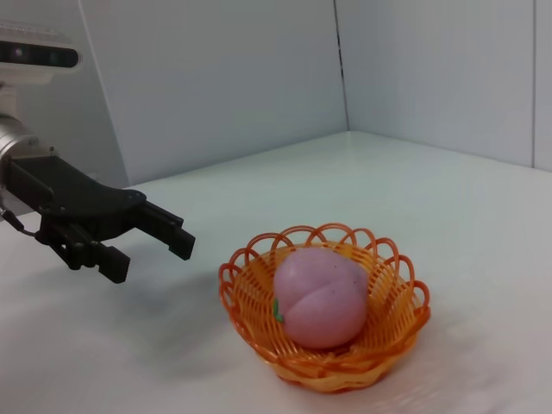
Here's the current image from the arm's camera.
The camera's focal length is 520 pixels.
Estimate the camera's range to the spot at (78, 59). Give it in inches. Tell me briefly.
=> Its depth is about 19.0 inches.
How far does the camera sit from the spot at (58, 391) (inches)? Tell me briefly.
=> Roughly 13.7 inches.
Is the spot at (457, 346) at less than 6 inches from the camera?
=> No.
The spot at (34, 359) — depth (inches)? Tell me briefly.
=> About 15.3 inches.
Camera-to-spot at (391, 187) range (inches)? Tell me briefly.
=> The depth is 24.5 inches.
